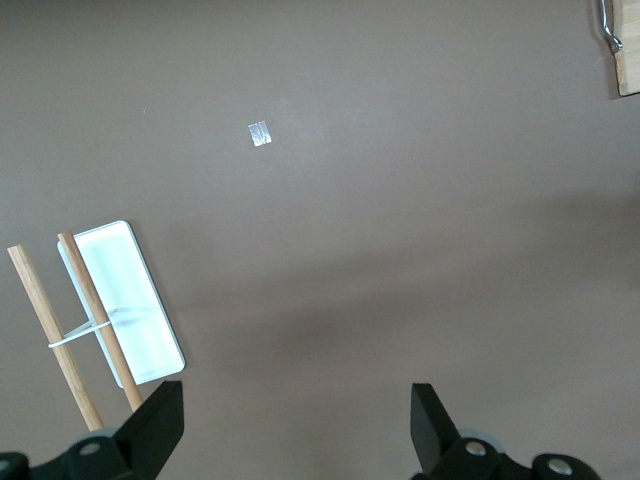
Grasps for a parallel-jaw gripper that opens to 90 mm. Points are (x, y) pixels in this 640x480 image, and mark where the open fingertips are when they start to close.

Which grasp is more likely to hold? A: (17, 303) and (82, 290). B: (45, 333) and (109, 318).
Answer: B

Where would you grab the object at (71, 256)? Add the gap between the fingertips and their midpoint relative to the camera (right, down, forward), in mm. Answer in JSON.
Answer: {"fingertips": [[45, 340], [101, 350]], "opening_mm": 66, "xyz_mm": [-304, 124, 468]}

